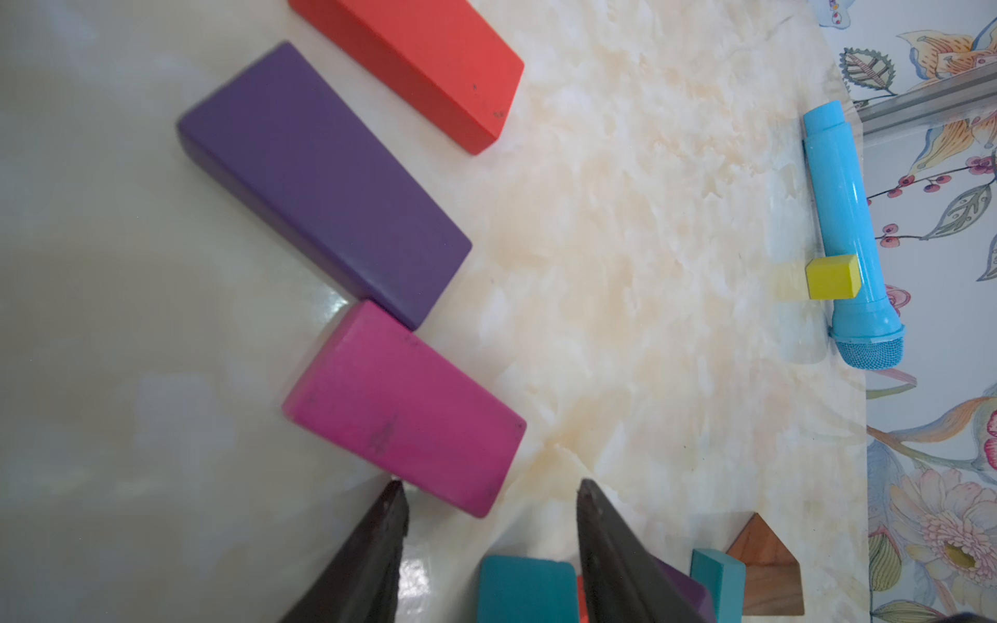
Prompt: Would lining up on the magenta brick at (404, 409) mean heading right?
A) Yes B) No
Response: B)

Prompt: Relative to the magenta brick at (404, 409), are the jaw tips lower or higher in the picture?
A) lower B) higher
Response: A)

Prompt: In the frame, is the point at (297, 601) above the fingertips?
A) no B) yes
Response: A)

